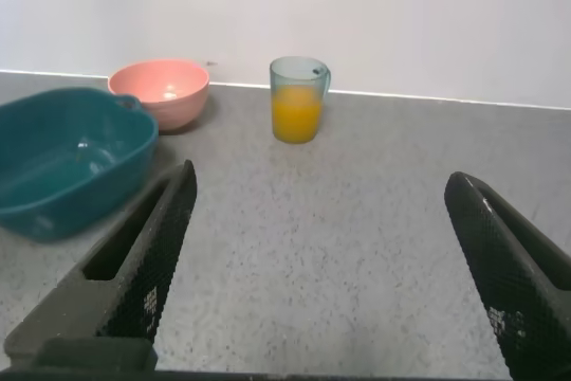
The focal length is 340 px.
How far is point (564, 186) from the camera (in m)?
0.497
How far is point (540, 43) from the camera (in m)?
0.611
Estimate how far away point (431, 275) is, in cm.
36.9
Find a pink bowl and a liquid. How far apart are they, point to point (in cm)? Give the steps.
Pink bowl: at (168, 83), depth ~ 58.1 cm
Liquid: at (297, 101), depth ~ 48.4 cm
Gap in the image plane ~ 22.5 cm
Depth gap = 58.1 - 48.4 = 9.7 cm
Distance = sqrt(gap in the image plane**2 + depth gap**2) = sqrt(22.5**2 + 9.7**2) = 24.5 cm
